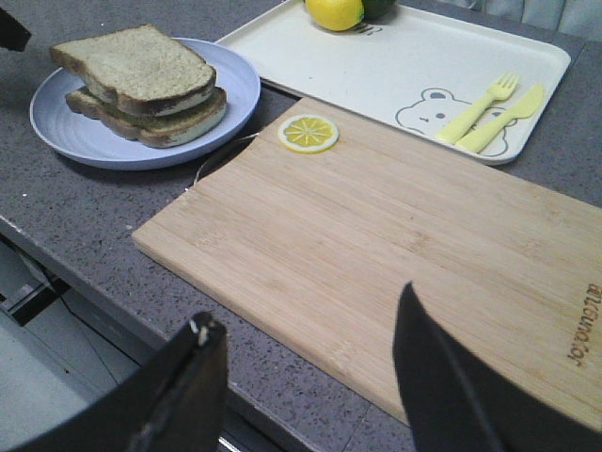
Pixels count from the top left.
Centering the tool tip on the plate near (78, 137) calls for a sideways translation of 22 cm to the left.
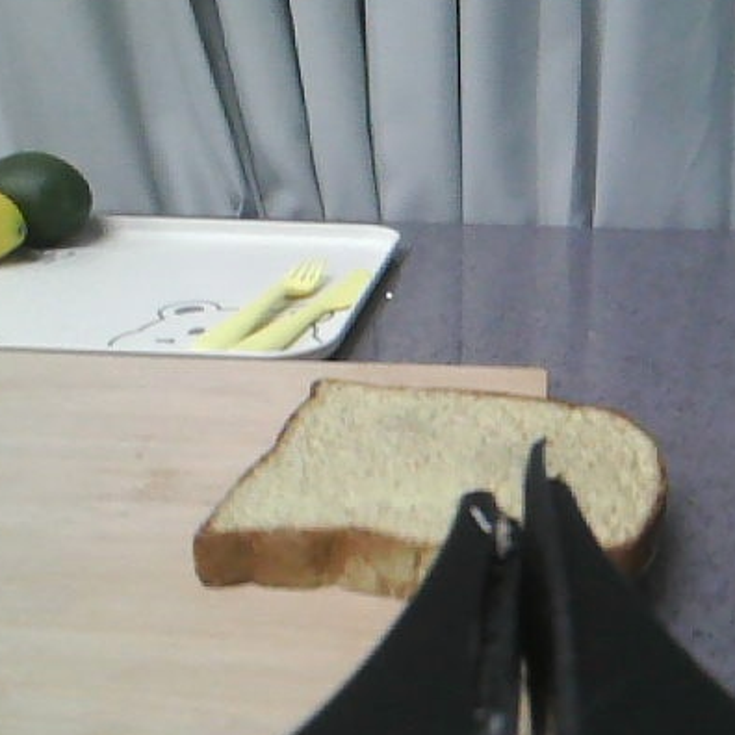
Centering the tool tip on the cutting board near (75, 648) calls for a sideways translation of 12 cm to the left.
